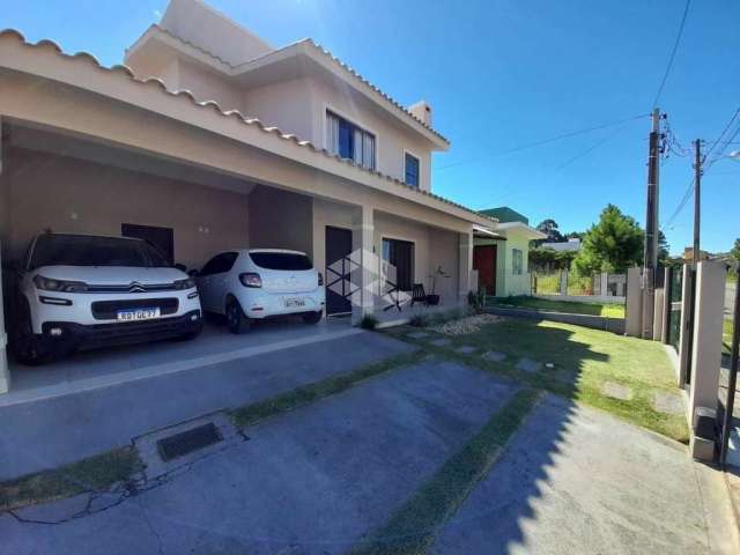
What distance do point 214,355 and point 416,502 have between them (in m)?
3.32

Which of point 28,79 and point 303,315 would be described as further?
point 303,315

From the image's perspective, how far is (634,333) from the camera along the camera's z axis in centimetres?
832

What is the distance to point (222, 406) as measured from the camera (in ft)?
10.5

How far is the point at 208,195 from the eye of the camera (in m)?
7.80

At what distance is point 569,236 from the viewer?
73.1 m

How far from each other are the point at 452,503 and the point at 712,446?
266 cm

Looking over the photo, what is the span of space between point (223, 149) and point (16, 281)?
319 centimetres

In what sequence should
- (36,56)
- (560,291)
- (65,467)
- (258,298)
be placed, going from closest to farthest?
(65,467) → (36,56) → (258,298) → (560,291)

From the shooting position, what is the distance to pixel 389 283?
10578 millimetres

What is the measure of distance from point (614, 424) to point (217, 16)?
36.9 feet

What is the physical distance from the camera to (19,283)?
158 inches

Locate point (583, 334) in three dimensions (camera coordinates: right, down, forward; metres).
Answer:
(5.48, 1.47, 8.29)

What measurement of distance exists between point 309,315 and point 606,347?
6435 millimetres

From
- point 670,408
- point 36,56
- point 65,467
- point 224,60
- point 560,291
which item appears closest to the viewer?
point 65,467

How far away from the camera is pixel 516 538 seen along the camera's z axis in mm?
1997

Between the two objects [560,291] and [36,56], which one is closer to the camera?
[36,56]

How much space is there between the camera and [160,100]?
3.44 m

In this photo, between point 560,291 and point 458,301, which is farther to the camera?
point 560,291

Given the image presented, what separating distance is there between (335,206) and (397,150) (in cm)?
397

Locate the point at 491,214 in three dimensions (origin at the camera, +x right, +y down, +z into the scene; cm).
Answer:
(693, -358, 1834)

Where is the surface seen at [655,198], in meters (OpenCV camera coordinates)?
(7.58, -2.11, 8.59)

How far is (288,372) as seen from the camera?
13.5ft
